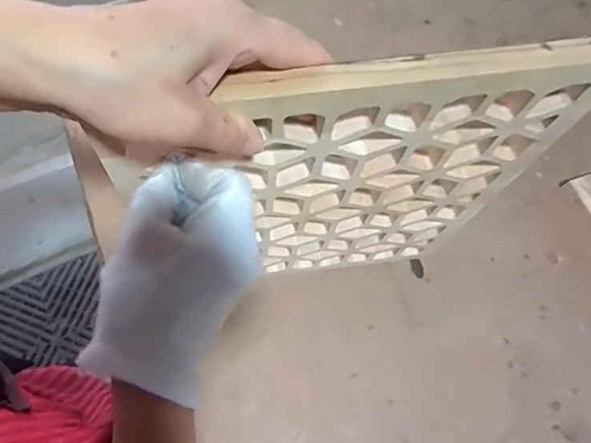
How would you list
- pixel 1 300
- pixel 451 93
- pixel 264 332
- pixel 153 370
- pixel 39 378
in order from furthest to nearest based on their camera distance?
pixel 1 300
pixel 39 378
pixel 264 332
pixel 451 93
pixel 153 370

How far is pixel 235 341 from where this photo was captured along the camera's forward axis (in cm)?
47.7

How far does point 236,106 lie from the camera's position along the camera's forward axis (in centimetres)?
22.8

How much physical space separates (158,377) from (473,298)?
15.74 inches

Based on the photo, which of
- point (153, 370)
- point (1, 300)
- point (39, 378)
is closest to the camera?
point (153, 370)

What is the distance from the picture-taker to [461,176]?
351mm

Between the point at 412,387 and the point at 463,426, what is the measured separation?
5.6cm

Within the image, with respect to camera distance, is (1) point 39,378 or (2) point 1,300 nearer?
(1) point 39,378

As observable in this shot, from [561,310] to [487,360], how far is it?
101 mm

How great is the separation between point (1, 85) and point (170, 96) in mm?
64

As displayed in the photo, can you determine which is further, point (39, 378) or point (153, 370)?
point (39, 378)

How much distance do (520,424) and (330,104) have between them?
0.400 metres

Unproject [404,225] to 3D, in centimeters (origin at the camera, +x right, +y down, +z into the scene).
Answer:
(9.4, 0.3, 42.5)

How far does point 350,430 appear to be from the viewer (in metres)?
0.452

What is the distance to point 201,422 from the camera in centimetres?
44.6

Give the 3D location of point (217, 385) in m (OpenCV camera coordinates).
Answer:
(-0.080, 0.166, 0.461)

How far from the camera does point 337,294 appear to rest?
0.499 metres

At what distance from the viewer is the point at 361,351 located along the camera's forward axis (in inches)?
19.20

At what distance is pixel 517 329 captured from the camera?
0.513 metres

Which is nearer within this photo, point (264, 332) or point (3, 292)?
point (264, 332)

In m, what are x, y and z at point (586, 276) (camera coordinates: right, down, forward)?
(0.309, 0.060, 0.539)

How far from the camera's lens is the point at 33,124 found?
151.1 centimetres

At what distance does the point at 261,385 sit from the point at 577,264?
1.208 ft
